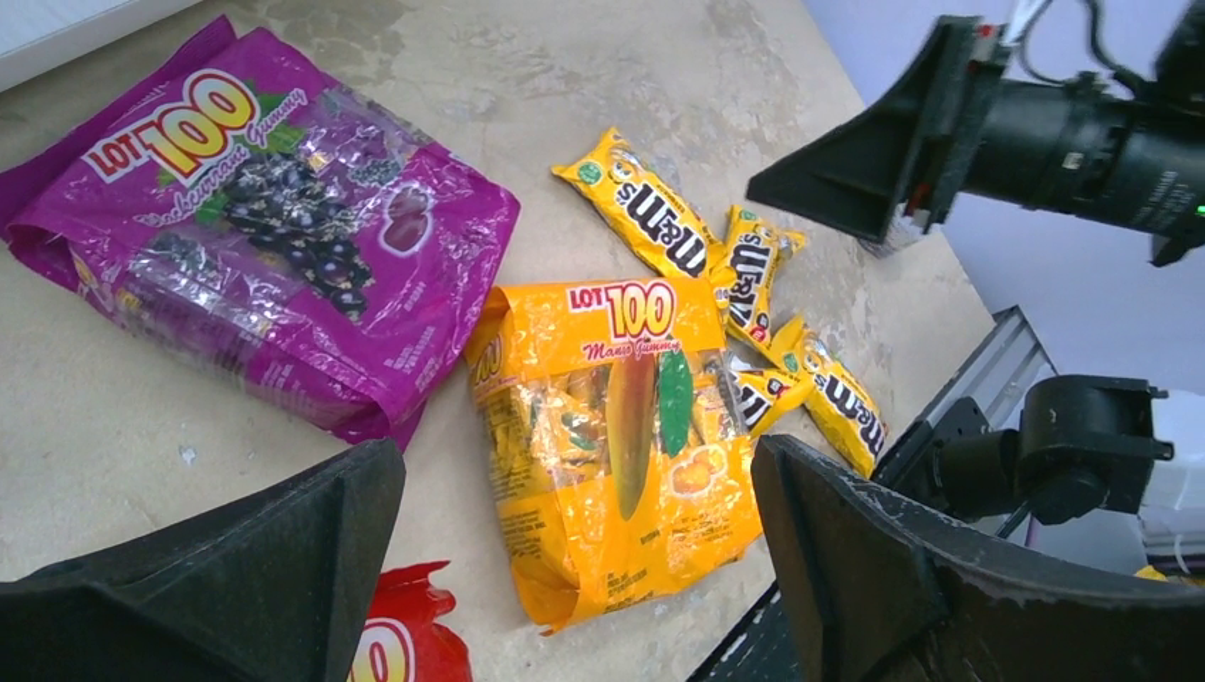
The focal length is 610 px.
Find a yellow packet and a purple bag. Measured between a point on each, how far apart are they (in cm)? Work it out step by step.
Yellow packet: pixel (604, 394), depth ≈ 29.0 cm
Purple bag: pixel (265, 226), depth ≈ 25.0 cm
Offset in the image plane ≈ 15.7 cm
Depth offset = 29.0 - 25.0 = 4.0 cm
Total distance = √(offset in the image plane² + depth offset²) = √(15.7² + 4.0²) = 16.2 cm
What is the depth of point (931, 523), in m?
0.090
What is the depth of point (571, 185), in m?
0.407
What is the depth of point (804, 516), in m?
0.118
